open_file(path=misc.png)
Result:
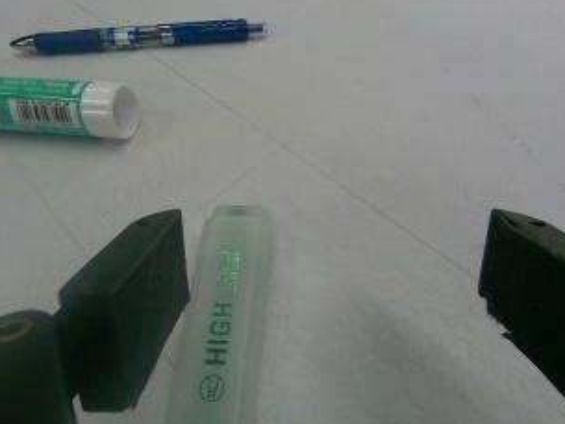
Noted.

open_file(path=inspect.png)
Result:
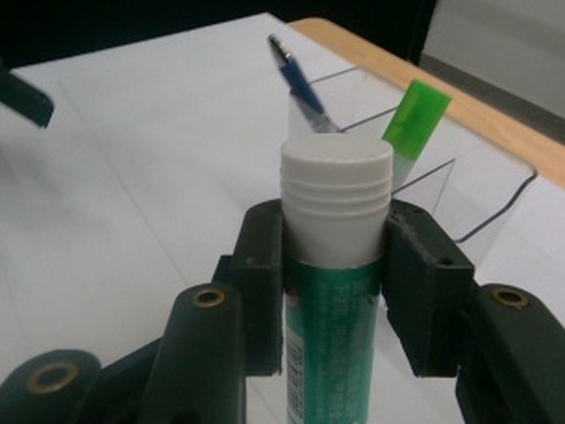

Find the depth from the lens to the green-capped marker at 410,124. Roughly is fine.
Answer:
0.22 m.
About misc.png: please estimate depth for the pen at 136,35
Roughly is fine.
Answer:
0.23 m.
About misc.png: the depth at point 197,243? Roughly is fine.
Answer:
0.15 m.
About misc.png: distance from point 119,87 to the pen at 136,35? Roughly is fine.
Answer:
0.07 m.
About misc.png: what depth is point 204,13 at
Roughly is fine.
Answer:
0.26 m.
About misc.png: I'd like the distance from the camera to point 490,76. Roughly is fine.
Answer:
0.20 m.
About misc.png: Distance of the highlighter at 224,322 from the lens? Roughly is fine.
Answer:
0.12 m.
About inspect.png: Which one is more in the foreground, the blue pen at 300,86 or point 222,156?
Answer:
The blue pen at 300,86.
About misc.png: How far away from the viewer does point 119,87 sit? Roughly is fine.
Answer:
0.18 m.
